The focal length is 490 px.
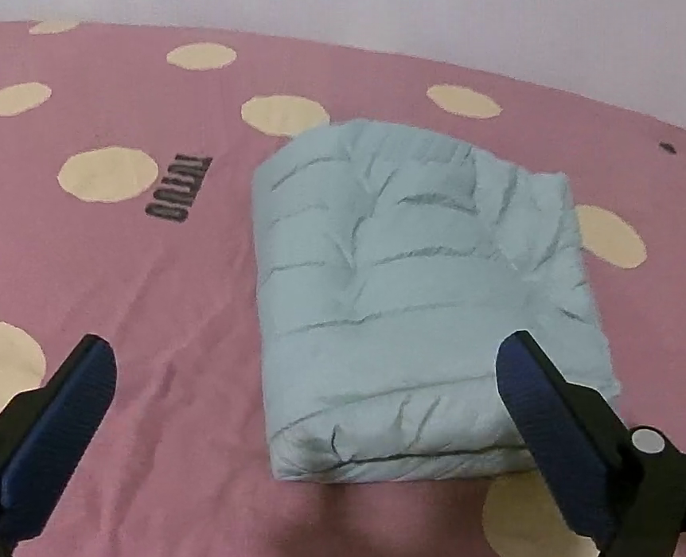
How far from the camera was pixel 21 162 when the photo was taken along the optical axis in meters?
0.451

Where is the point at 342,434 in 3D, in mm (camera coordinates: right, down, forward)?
(1, 81, 246)

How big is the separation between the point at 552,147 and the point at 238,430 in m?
0.569

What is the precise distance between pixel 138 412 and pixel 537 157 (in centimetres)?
55.9

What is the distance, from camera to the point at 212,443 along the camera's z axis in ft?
0.939

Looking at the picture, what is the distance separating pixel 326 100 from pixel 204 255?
335mm

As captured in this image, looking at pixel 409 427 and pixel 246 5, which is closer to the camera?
pixel 409 427

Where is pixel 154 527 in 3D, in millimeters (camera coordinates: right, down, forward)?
(-101, 143, 238)

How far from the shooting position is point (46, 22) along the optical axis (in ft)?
2.617

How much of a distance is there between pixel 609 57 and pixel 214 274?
0.787 m

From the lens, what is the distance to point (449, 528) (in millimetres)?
266

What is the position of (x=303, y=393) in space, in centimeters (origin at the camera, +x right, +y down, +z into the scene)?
(-2.0, 6.2, 26.1)

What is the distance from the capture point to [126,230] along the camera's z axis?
409 mm

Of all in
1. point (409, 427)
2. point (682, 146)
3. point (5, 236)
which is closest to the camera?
point (409, 427)

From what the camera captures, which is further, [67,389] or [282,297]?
[282,297]

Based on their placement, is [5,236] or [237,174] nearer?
[5,236]

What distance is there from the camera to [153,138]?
51.9 cm

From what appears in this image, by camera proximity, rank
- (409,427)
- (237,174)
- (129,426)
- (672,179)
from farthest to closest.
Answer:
(672,179)
(237,174)
(129,426)
(409,427)

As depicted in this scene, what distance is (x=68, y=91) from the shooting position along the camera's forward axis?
0.578 meters

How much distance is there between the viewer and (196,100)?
59.7 centimetres

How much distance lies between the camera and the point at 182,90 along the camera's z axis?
612mm

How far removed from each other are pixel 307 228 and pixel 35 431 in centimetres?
27.2

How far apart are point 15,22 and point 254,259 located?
2.986 ft
